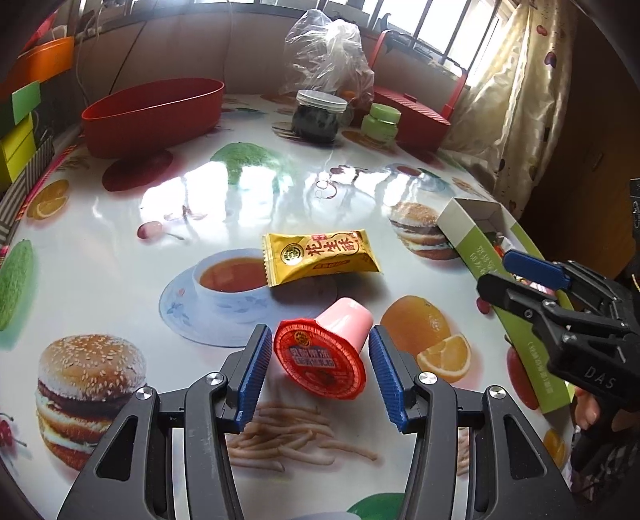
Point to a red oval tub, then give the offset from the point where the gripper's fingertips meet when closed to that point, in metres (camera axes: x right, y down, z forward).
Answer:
(151,116), offset (-0.174, -0.194, 0.046)

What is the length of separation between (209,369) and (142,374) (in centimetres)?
3.9

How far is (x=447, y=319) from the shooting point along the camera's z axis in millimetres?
169

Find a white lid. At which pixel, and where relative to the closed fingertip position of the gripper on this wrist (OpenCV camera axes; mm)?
(321, 101), offset (5, -247, 129)

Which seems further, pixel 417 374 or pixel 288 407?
pixel 288 407

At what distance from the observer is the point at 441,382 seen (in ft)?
0.24

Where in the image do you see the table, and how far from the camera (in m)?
[121, 255], 0.129 m

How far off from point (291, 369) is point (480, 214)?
1.014 ft

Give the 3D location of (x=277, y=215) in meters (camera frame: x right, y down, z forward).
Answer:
(-0.032, -0.042, 0.190)

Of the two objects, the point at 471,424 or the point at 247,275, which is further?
the point at 247,275

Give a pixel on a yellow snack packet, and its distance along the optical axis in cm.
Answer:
(321, 255), 14.9 cm

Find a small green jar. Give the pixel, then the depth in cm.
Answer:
(380,122), 33.2 cm

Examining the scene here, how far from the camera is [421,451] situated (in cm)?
4.7

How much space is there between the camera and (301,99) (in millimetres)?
265

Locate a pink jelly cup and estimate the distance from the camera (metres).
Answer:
(331, 351), 0.098 metres

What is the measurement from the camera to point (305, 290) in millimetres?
154

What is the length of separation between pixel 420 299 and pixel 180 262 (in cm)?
17.1

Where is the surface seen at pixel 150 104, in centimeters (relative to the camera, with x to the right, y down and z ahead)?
(-28.4, -27.9, 27.3)

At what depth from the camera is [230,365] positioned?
0.09 meters

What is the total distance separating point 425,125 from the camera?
0.38 metres

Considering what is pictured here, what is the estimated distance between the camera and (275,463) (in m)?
0.09

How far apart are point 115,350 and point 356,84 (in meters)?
0.48

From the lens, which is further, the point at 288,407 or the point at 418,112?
the point at 418,112
